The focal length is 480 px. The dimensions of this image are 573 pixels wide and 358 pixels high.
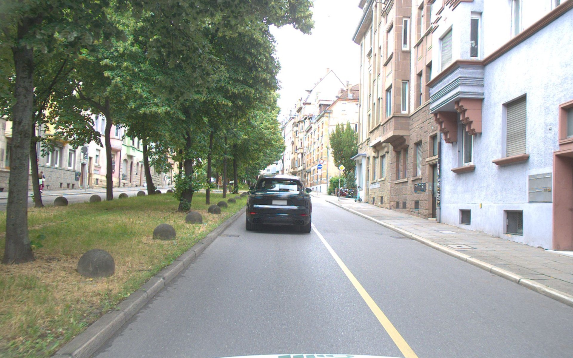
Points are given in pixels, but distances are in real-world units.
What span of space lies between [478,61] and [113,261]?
44.4 ft

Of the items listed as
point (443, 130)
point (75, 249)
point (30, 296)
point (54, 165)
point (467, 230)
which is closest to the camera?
point (30, 296)

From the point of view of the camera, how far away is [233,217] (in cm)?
1824

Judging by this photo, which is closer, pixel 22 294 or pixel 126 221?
pixel 22 294

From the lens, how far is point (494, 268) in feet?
30.8

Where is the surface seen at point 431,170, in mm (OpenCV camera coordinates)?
(6329, -226, 21684)

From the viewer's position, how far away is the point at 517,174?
13.7 metres

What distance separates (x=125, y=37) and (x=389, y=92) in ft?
73.2

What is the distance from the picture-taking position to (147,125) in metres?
18.5

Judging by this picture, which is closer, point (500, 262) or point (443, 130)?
point (500, 262)

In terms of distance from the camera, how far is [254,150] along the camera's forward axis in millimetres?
37116

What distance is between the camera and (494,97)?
1530cm

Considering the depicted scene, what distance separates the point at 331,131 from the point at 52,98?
58173 mm

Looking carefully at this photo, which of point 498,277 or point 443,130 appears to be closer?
point 498,277

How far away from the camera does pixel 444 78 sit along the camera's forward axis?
57.7 ft

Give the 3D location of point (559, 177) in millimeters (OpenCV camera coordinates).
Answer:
(6478, 33, 11637)

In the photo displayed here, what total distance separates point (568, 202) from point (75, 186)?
4102 centimetres

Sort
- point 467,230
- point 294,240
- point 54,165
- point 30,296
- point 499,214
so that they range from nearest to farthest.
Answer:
point 30,296 < point 294,240 < point 499,214 < point 467,230 < point 54,165

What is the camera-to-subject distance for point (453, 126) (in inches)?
721

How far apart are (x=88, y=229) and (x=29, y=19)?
615 cm

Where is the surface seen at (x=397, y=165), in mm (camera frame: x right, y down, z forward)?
(6139, -592, 27824)

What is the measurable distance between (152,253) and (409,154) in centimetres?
1907

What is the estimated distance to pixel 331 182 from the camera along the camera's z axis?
197 ft
